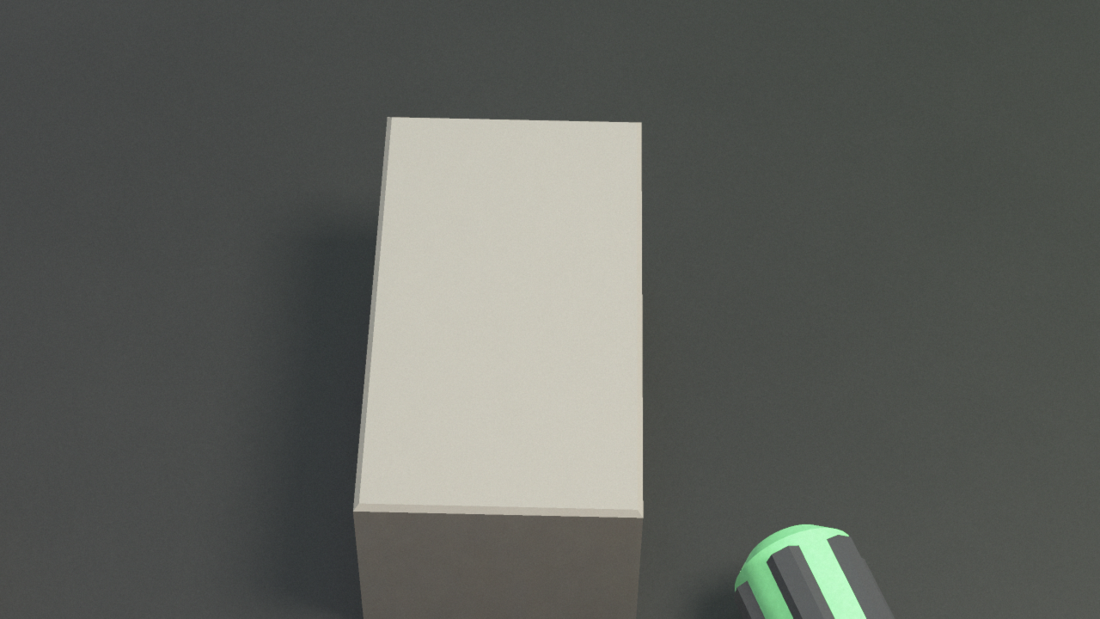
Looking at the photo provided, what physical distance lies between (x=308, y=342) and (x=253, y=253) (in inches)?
0.84

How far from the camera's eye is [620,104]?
0.422 metres

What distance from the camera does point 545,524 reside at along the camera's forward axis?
13.14 inches

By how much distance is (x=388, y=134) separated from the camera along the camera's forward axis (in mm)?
376

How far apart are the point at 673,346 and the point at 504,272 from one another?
0.137 feet

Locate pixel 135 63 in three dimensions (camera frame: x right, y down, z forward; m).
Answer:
(-0.074, -0.044, 0.427)

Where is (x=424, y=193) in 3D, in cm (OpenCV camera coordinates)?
(-1.9, -1.8, 36.8)

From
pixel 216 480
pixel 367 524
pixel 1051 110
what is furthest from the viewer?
pixel 1051 110

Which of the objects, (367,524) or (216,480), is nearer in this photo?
(367,524)

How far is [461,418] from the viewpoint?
34.2 cm

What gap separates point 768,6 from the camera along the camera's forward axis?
438mm

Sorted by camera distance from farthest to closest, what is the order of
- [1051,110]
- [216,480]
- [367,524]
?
[1051,110] → [216,480] → [367,524]

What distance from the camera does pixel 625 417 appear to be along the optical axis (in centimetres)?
34.2

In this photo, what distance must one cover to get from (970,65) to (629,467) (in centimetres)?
13.0

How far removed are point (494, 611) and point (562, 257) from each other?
0.054 meters

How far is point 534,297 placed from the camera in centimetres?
35.6

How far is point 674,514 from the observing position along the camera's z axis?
14.48 inches

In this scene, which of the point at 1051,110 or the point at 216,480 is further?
the point at 1051,110

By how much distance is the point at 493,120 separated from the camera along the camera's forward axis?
1.240ft

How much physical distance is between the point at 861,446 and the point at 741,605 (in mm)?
44

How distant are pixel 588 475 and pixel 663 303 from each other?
0.065 m

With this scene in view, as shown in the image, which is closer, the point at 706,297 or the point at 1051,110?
the point at 706,297

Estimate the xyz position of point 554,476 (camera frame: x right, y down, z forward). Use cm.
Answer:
(0.1, 2.3, 33.5)
